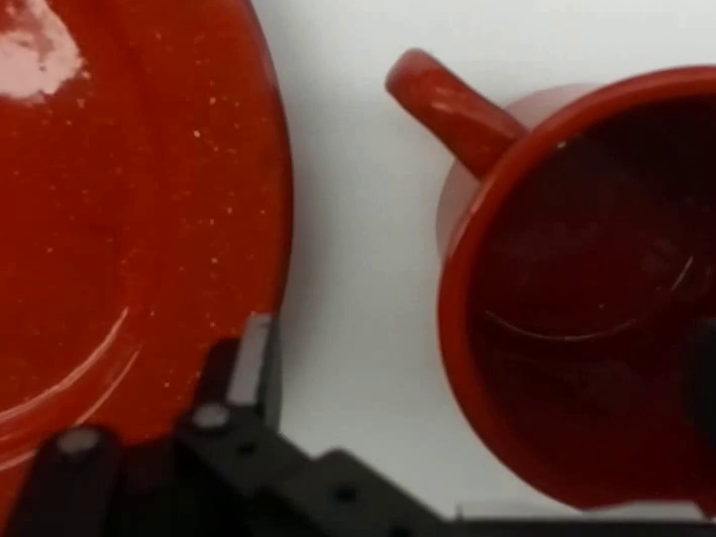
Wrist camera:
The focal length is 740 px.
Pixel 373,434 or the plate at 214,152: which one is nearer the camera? Looks like the plate at 214,152.
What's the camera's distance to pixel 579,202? Close to 212 mm.
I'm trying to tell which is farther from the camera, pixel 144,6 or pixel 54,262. pixel 54,262
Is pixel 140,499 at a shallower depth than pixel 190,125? yes
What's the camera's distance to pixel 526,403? Somewhere near 183 mm.
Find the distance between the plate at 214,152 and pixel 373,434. Around 104 mm.
